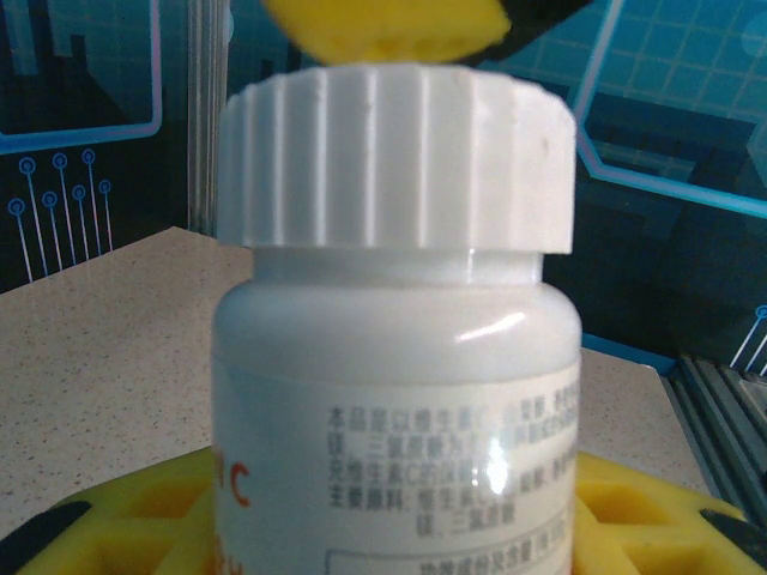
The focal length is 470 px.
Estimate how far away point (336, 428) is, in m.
0.048
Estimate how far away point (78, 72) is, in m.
0.494
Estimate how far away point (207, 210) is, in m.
0.728
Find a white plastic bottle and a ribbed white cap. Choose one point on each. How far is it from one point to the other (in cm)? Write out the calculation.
White plastic bottle: pixel (398, 352), depth: about 4.8 cm
Ribbed white cap: pixel (405, 156), depth: about 5.0 cm
Offset in the image plane: about 2.1 cm
Depth offset = 5.0 - 4.8 = 0.2 cm
Distance = sqrt(offset in the image plane^2 + depth offset^2) = sqrt(2.1^2 + 0.2^2) = 2.1 cm
